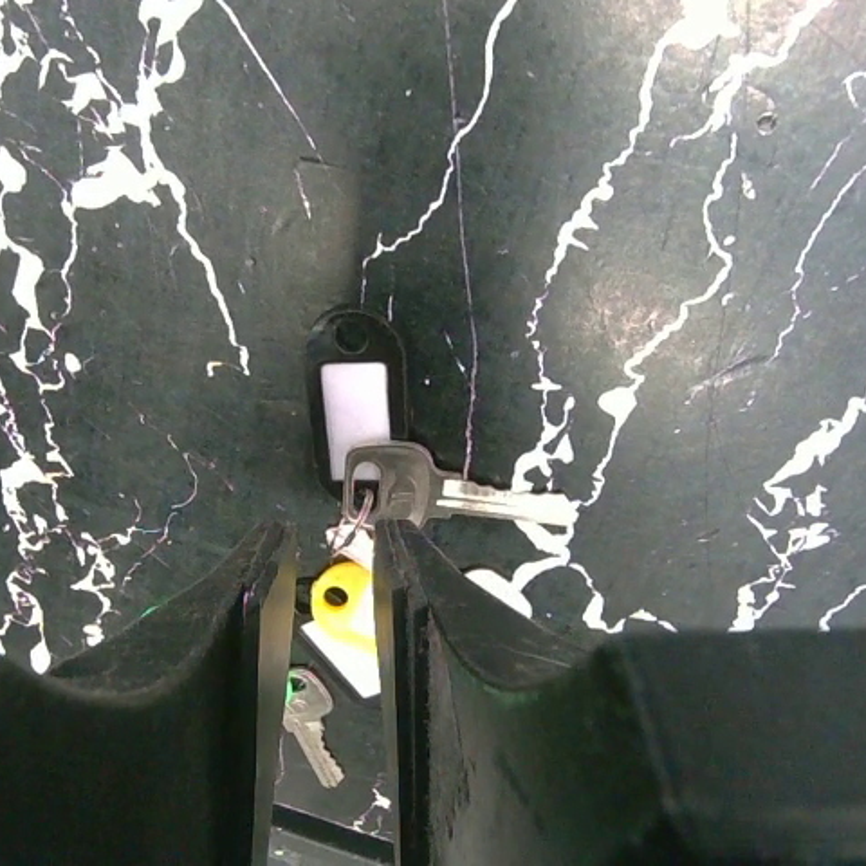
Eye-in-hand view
The silver key at pixel [442, 489] sideways from the fingers: how far? No need to be exact.

right: 3 centimetres

Sideways, where's the black tag at pixel [352, 408] compared to the fingertips? No need to be exact.

right: 1 centimetre

how far ahead along the gripper direction is the silver key at pixel [442, 489]
No need to be exact.

approximately 1 centimetre

